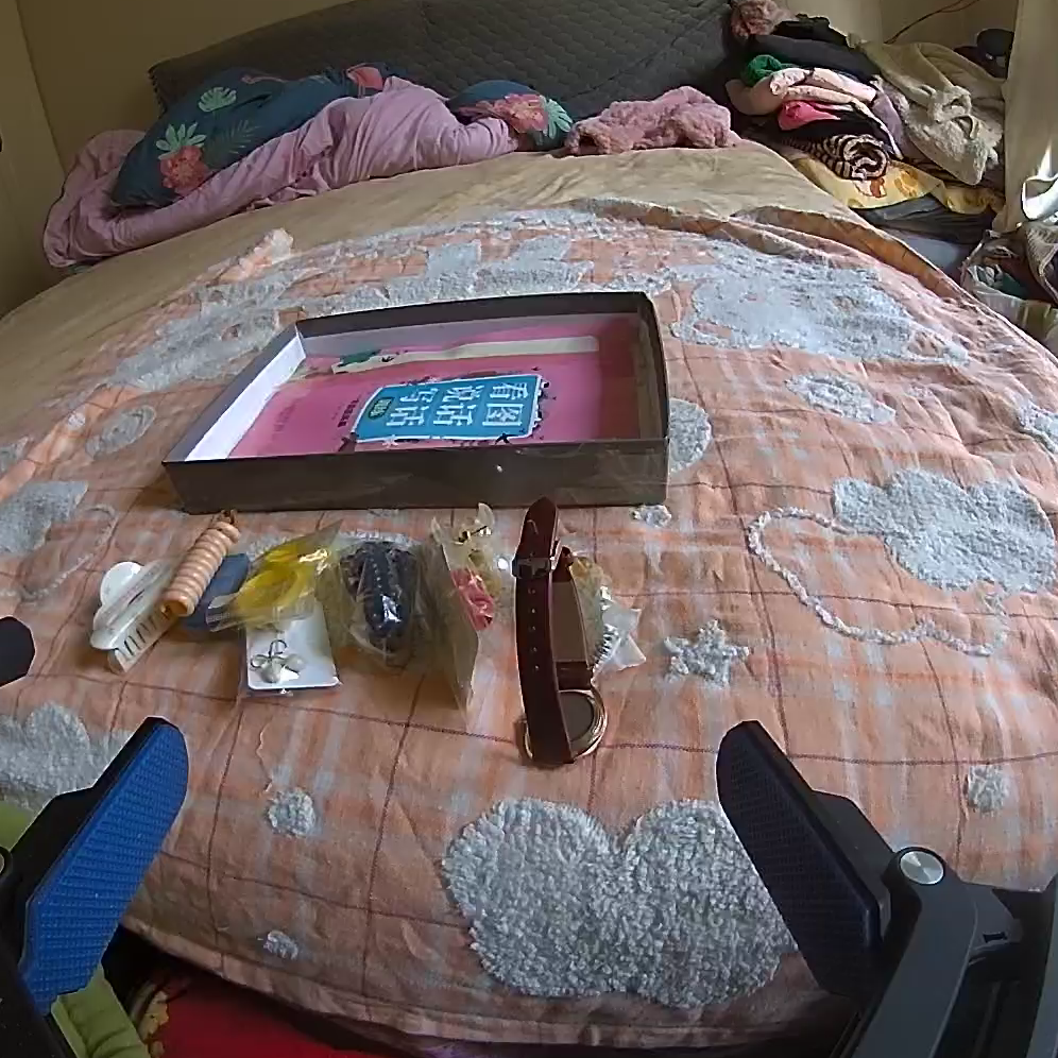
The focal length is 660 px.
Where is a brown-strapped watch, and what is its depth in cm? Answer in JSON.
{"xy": [562, 709], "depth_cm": 25.3}
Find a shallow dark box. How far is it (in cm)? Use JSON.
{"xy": [603, 468], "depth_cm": 32.4}
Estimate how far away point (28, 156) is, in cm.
205.1
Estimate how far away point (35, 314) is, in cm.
119.6
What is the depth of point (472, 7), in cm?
160.7
